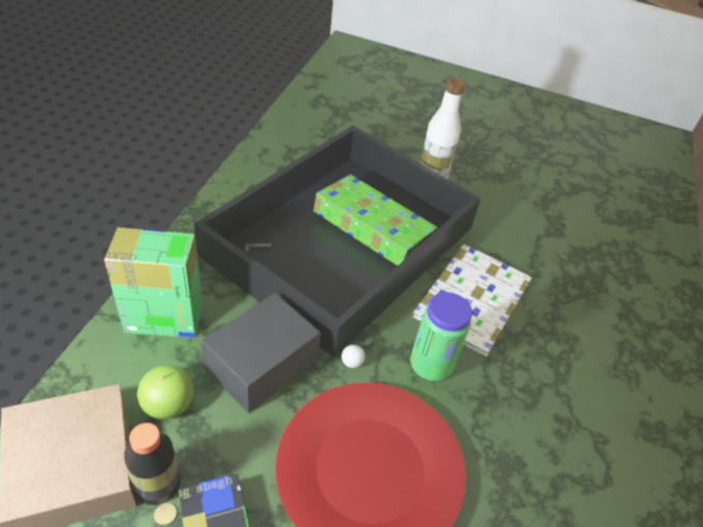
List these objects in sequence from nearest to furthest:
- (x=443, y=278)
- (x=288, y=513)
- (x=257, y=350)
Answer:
(x=288, y=513)
(x=257, y=350)
(x=443, y=278)

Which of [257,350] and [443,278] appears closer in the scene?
[257,350]

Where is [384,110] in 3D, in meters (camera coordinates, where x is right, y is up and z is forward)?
(0.075, 0.346, 1.423)

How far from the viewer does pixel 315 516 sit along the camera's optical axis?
778 millimetres

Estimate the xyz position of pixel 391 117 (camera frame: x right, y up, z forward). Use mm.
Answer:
(90, 326, 1406)

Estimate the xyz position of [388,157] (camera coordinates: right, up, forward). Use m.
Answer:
(0.072, 0.204, 1.208)

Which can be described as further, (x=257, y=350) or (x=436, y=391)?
(x=436, y=391)

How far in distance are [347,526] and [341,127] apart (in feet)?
2.789

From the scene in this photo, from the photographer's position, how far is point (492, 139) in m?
1.390

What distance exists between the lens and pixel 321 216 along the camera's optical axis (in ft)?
3.796

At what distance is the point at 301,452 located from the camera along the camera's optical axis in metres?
0.834

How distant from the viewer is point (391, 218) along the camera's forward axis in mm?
1107

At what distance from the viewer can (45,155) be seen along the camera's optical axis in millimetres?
2193

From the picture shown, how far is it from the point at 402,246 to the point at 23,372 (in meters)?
1.114

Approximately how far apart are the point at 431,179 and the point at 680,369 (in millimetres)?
534

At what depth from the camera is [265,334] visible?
88.3 cm

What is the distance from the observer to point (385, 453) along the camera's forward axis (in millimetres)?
851

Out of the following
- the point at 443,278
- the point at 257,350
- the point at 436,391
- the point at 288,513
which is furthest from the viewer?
the point at 443,278

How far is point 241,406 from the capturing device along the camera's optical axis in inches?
34.78

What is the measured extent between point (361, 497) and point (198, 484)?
0.203 metres

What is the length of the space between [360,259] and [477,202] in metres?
0.237

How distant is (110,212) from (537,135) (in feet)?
4.409
